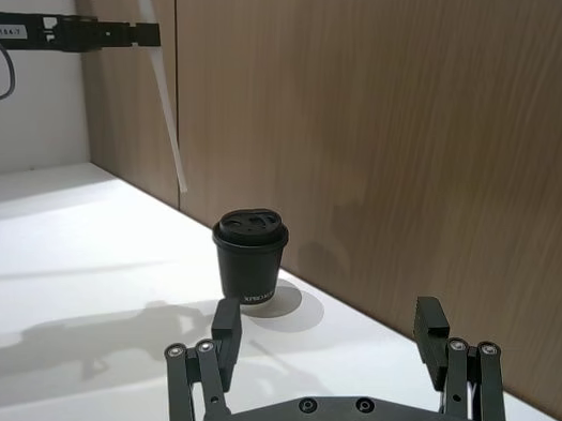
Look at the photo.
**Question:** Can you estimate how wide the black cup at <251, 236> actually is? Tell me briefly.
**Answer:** I'd put it at 70 millimetres.

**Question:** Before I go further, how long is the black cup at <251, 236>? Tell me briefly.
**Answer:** Best guess, 113 millimetres.

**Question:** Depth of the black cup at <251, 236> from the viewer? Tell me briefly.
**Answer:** Somewhere near 460 millimetres.

